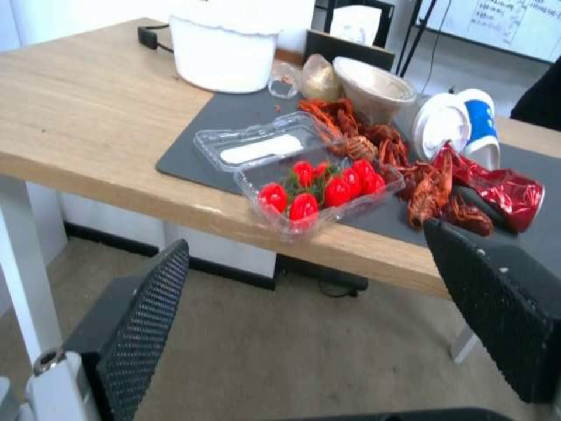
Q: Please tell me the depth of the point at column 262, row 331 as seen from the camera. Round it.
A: Depth: 108 cm.
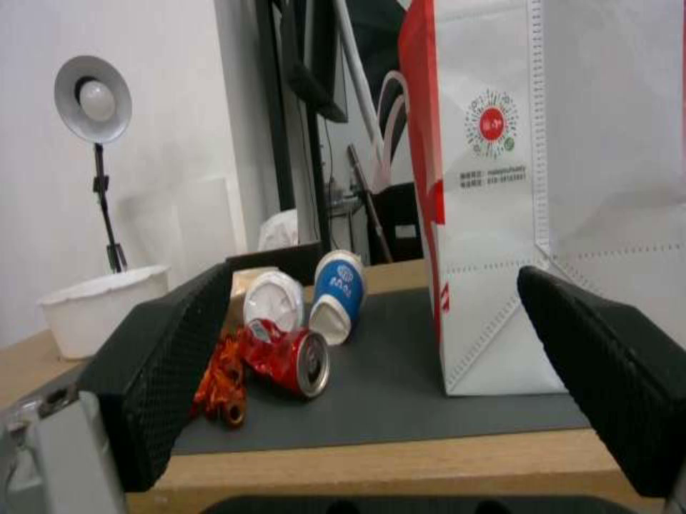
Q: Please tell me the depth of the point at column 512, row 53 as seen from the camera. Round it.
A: Depth: 28 cm.
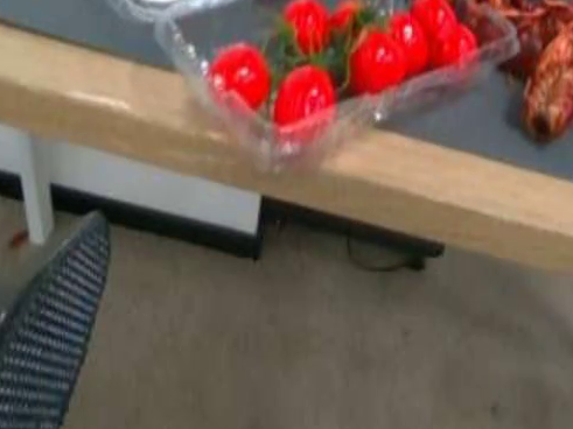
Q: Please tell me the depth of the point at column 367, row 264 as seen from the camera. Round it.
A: Depth: 128 cm.
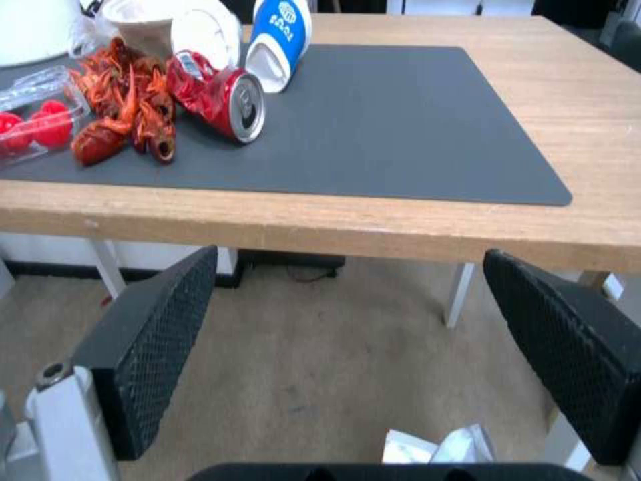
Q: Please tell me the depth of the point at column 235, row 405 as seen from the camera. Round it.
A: Depth: 95 cm.
